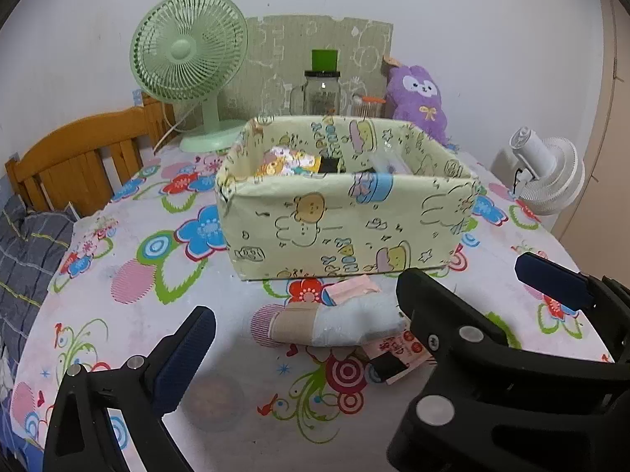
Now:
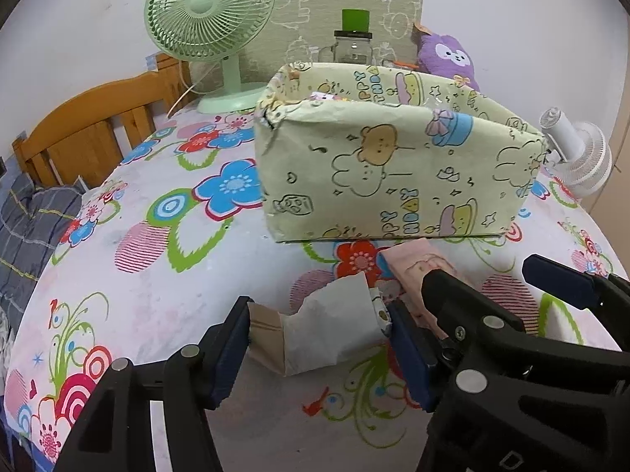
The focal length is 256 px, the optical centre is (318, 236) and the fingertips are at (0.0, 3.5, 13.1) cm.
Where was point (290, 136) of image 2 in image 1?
[240, 206]
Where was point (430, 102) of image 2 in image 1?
[380, 147]
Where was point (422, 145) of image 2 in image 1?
[348, 204]
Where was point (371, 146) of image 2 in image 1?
[304, 209]
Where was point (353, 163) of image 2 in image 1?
[292, 222]
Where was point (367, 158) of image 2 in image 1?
[302, 218]
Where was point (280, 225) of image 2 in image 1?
[242, 268]
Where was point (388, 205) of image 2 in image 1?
[326, 251]
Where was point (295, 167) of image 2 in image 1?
[247, 227]
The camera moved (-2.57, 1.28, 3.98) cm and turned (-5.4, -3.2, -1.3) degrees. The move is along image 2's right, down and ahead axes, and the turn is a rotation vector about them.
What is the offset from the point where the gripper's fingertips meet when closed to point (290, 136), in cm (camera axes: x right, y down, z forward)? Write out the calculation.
Match in image 1: (240, 206)
Lens distortion: too large to triangulate
Depth by eye ≈ 11.2 cm
Right of the camera ≈ -1.3 cm
Down from the camera ≈ -4.7 cm
From the fingertips = (right, down, depth) - fingertips = (-1.3, -4.7, 11.2) - (0.0, 3.5, 13.1) = (-1.3, -8.2, -1.9) cm
Between the fingers? no
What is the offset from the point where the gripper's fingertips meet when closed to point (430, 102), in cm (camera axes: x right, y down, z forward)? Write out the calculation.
Match in image 1: (380, 147)
Lens distortion: too large to triangulate
Depth by eye ≈ 23.1 cm
Right of the camera ≈ 12.1 cm
Down from the camera ≈ -14.5 cm
From the fingertips = (right, down, depth) - fingertips = (12.1, -14.5, 23.1) - (0.0, 3.5, 13.1) = (12.1, -18.0, 10.0) cm
Between the fingers? no
